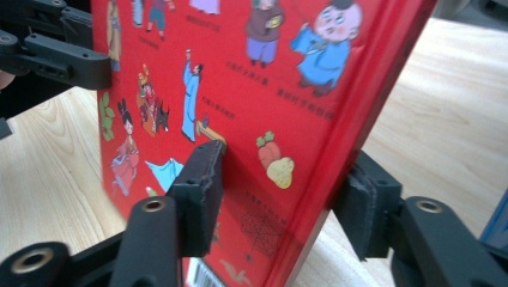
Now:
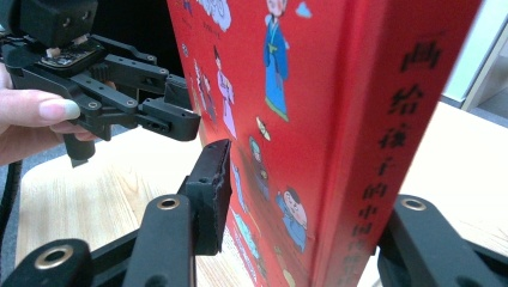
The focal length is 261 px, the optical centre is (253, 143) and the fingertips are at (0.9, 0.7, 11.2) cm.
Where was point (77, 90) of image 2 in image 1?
out of view
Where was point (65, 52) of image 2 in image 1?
out of view
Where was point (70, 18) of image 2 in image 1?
out of view
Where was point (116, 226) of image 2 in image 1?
[51, 190]
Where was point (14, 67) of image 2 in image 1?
out of view
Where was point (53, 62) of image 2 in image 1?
out of view
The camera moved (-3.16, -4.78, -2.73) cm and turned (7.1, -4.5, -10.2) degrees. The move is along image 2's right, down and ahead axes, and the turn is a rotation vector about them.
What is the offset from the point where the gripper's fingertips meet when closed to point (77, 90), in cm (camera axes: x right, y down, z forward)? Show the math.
Same point in image 1: out of view, so can't triangulate
Estimated depth: about 17.2 cm
Right of the camera = (x - centre x) * depth / focal length = (77 - 253) * 17.2 / 261 = -11.6 cm
Down from the camera = (y - centre y) * depth / focal length = (90 - 143) * 17.2 / 261 = -3.5 cm
From the fingertips = (right, down, depth) - fingertips = (-11.6, -3.5, 17.2) - (0.9, 0.7, 11.2) = (-12.5, -4.2, 6.0) cm
If I closed now, would that point be between the fingertips? no
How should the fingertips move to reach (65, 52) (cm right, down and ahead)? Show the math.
Same point in image 1: out of view, so can't triangulate
Estimated depth: about 18.9 cm
Right of the camera: about -13.8 cm
Down from the camera: about -6.7 cm
From the fingertips = (right, down, depth) - fingertips = (-13.8, -6.7, 18.9) - (0.9, 0.7, 11.2) = (-14.7, -7.4, 7.7) cm
If I closed now, would that point be between the fingertips? no
